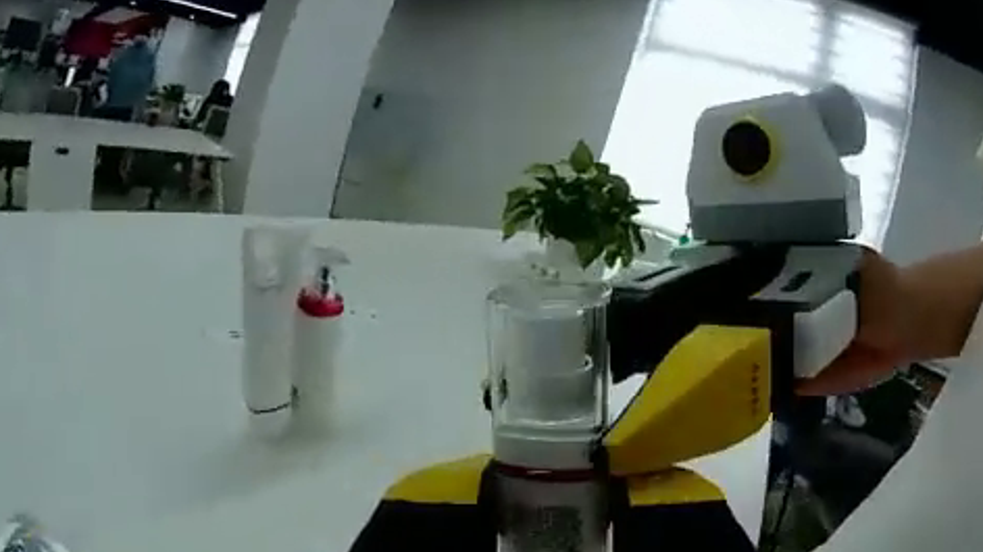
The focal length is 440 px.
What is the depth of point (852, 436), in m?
1.168
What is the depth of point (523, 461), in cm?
9.1
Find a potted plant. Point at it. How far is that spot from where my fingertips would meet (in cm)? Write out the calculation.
Where the fingertips would meet: at (538, 426), depth ≈ 12.4 cm
Potted plant: at (580, 207), depth ≈ 106.6 cm
Forward = object depth - fingertip depth = 106.6 - 12.4 = 94.2 cm
Right of the fingertips ≈ 8.3 cm
Down from the fingertips ≈ -17.0 cm
Total distance = √(forward² + right² + down²) = √(94.2² + 8.3² + (-17.0)²) = 96.1 cm
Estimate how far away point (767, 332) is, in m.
0.103
